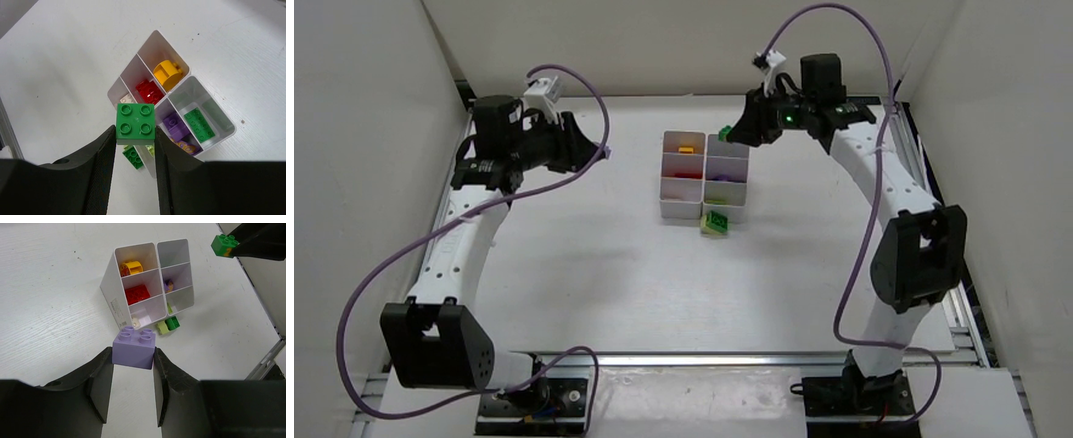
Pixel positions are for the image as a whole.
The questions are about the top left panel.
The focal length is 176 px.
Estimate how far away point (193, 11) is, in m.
0.408
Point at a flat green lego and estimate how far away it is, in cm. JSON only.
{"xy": [200, 124], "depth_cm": 33.6}
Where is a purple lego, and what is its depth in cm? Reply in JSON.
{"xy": [176, 125], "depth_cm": 31.6}
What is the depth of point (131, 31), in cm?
45.0
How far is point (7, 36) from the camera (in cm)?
61.1
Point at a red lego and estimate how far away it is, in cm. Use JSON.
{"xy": [149, 91], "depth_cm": 35.4}
